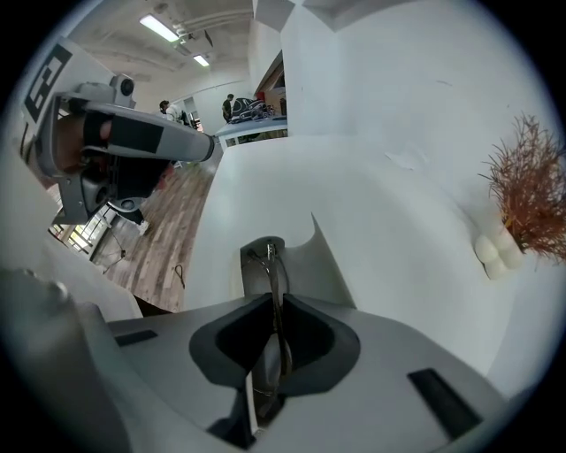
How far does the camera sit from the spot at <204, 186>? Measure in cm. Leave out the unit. 182.9
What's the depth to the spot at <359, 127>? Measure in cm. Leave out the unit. 47.2
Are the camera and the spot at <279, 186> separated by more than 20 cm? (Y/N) Y
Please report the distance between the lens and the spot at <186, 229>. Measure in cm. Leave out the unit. 127.2
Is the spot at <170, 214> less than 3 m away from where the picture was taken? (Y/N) Y
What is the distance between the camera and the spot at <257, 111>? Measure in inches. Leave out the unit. 46.8
